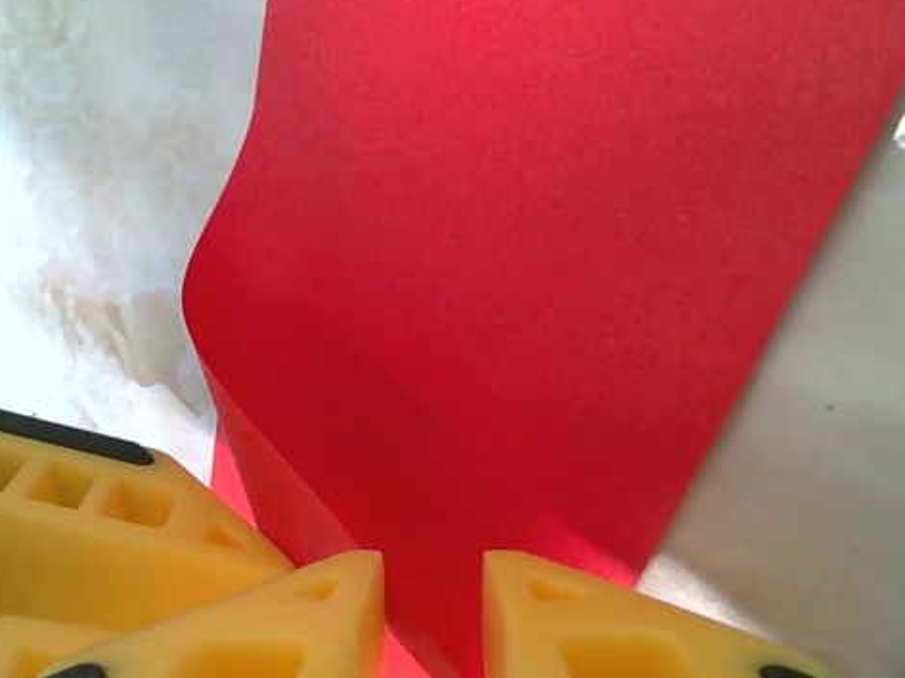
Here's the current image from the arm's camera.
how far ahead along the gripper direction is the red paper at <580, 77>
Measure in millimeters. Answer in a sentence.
Along where the gripper points, the separation between its tips and the red paper at <580, 77> is 23 millimeters.
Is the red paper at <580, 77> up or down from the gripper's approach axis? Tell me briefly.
The gripper should go up.
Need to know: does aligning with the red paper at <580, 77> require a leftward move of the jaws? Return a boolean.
False
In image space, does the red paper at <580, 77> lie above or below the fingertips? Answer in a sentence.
The red paper at <580, 77> appears above the fingertips in the frame.
